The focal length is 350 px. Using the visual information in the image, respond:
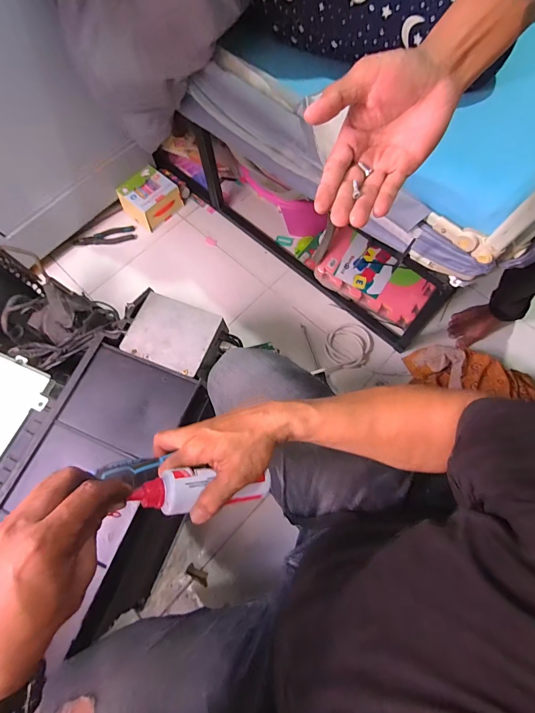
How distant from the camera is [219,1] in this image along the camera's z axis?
22.38 inches

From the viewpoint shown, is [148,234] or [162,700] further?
[148,234]

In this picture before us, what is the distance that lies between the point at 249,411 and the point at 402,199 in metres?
0.46

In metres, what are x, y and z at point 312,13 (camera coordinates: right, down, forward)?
(0.079, -0.602, 0.597)

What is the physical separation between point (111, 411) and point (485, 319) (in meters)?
0.97

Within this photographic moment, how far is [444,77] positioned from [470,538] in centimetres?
34.0

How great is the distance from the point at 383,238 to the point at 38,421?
68.7 centimetres

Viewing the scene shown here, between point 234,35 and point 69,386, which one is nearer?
point 69,386

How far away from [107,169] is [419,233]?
1.00 meters

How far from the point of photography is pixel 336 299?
3.360ft

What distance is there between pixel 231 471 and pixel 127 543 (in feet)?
1.04

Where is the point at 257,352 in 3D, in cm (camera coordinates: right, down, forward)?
(-1.6, -0.7, 54.8)

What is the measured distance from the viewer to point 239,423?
1.206ft

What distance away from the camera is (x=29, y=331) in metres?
0.75

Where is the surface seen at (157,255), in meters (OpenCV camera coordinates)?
(-0.363, -0.332, 1.145)

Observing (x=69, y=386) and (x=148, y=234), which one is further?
(x=148, y=234)

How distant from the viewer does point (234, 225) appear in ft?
3.83

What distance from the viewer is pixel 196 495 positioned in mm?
344

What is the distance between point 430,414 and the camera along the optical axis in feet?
1.22

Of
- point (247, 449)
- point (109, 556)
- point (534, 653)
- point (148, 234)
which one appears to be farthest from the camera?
point (148, 234)

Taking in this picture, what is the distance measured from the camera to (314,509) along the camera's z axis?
517 millimetres

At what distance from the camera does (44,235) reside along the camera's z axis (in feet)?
3.53

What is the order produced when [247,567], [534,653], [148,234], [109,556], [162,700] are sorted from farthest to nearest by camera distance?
[148,234] → [247,567] → [109,556] → [162,700] → [534,653]
